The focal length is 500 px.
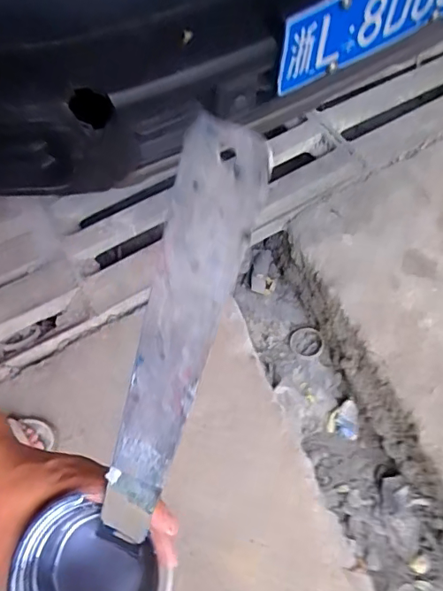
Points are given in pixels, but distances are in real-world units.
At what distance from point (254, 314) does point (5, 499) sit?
105.4 centimetres

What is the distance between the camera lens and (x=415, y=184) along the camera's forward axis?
1229 millimetres

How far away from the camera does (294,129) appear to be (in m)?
1.34

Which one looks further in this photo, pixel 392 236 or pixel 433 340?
pixel 392 236

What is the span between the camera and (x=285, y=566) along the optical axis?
866 millimetres

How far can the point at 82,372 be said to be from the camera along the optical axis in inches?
41.68

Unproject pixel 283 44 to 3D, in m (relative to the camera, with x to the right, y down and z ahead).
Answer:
(0.090, -0.366, 0.726)

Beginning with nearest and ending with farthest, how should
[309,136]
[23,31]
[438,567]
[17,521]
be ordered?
[17,521] < [23,31] < [438,567] < [309,136]

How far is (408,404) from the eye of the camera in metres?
1.02

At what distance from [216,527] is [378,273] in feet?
2.13

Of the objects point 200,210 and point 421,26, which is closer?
point 200,210

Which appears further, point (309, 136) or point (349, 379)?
point (309, 136)

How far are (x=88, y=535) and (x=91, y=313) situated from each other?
839 millimetres

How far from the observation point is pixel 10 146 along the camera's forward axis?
2.449ft

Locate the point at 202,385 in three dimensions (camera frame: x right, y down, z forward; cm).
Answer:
(-3.9, 18.8, 104.3)

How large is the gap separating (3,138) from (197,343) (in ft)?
2.17

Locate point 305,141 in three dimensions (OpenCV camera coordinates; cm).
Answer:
(22.5, -41.3, 133.2)

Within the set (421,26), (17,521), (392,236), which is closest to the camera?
(17,521)

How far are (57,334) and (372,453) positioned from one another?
770 mm

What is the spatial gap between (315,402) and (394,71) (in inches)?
38.31

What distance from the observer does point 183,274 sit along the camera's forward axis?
191 mm

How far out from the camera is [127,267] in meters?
1.19

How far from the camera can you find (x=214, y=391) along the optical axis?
1.04 metres
